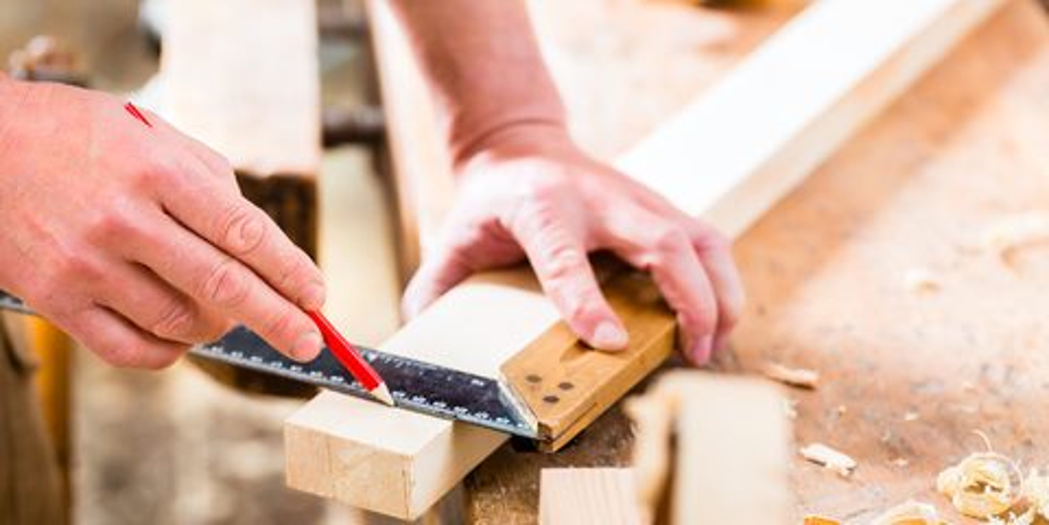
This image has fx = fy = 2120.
Pixel (717, 180) sits deeper in the scene than the wood shaving at (982, 484), by 7.3 inches.
The distance from the camera to the red pencil at (328, 331) is 34.5 inches.
Measured from the camera, pixel (516, 272) is 39.4 inches away.
The camera sees pixel (77, 252) at a depth of 33.0 inches.
